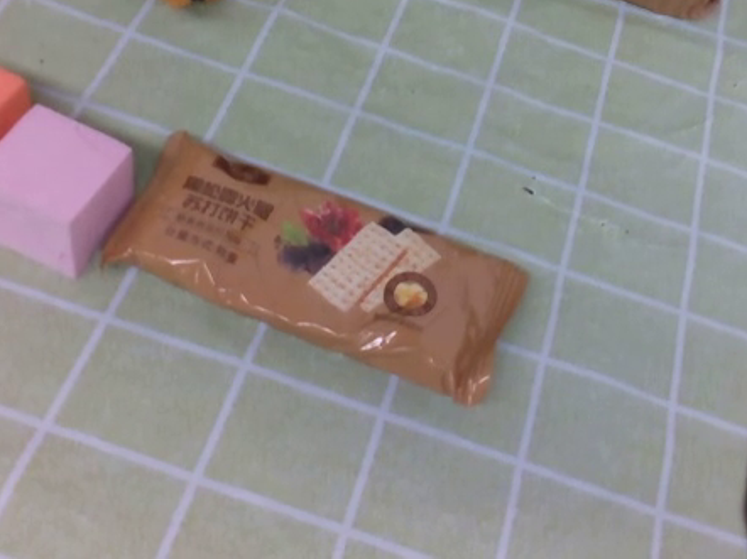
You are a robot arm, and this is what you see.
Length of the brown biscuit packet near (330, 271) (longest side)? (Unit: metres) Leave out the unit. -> 0.131
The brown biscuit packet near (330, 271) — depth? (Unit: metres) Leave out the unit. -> 0.348
